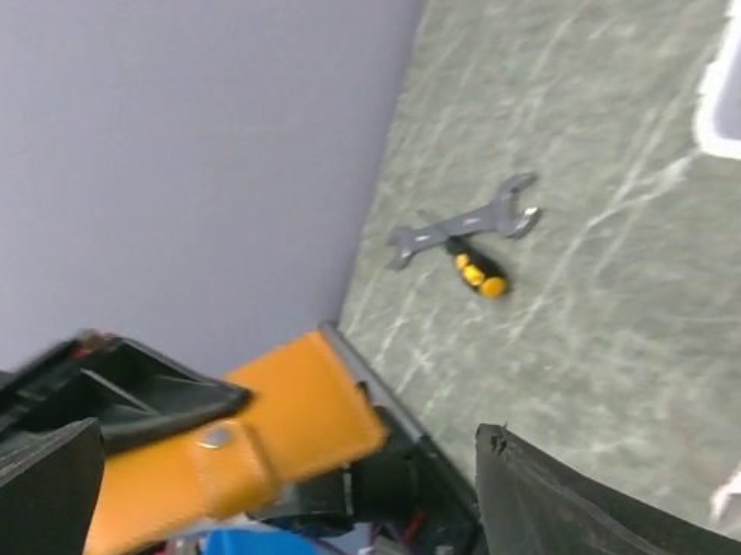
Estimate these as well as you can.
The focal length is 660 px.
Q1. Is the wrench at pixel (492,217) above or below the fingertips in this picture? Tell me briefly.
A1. The wrench at pixel (492,217) appears above the fingertips in the picture.

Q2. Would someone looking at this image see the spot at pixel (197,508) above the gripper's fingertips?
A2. No.

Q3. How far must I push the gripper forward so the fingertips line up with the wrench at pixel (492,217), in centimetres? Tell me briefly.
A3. Still 33.9 cm.

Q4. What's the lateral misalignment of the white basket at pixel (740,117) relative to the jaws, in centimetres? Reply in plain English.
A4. Roughly 21.2 cm to the right for the white basket at pixel (740,117).

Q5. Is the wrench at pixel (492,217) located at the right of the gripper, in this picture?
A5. Yes.

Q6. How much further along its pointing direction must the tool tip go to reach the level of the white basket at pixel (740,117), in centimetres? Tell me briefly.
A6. Approximately 20.6 cm.

